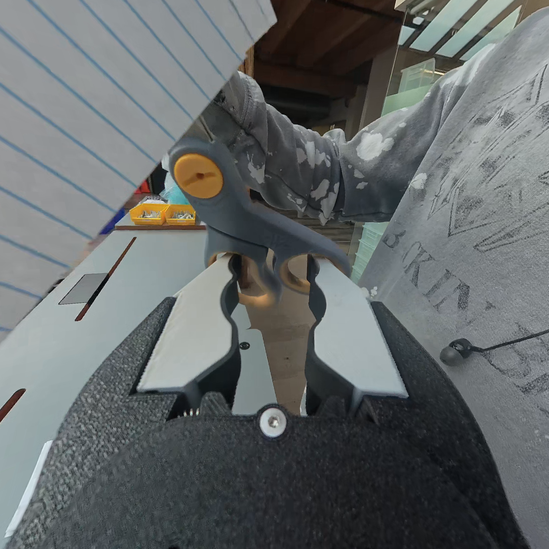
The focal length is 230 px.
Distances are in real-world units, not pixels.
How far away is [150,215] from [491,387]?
84.53 inches

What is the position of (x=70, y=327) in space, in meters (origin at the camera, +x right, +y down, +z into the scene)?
(-0.683, 0.177, 0.772)

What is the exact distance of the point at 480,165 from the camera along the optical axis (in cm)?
20.6

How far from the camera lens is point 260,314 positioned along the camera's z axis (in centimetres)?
210.2

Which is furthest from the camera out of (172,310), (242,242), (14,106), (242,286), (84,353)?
(84,353)

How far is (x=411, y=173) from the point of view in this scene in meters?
0.305

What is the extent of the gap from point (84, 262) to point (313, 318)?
167.9 cm

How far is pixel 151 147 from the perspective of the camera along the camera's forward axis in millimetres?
71

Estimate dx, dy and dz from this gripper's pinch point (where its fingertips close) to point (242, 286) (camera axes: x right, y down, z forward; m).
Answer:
(-0.019, 0.021, -0.012)

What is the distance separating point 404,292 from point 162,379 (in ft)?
0.810

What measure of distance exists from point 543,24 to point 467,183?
0.449ft

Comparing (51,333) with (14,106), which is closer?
(14,106)

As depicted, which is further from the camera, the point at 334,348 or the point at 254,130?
the point at 254,130

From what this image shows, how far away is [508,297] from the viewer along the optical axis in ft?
0.534

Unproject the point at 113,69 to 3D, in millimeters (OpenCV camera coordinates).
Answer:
(-42, -54, 60)

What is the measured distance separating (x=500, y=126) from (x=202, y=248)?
1430 mm

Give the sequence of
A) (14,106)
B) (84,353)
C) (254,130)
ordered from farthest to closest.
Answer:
1. (84,353)
2. (254,130)
3. (14,106)

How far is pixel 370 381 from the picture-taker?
64mm

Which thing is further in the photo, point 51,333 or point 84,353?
point 51,333

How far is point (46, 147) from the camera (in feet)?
0.208

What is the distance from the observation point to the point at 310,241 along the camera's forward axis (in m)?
0.111

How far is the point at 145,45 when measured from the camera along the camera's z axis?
0.205 feet

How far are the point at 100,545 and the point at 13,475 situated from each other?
2.128ft

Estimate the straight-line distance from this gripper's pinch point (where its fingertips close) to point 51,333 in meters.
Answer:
0.945

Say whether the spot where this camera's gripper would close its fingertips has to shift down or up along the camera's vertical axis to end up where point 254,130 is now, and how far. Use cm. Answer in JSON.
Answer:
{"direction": "up", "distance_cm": 14.8}

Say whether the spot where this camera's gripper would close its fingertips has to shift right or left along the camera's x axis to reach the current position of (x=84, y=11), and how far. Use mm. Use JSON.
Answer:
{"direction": "left", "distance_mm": 42}

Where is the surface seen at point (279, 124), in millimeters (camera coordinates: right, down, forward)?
(6, -188, 289)
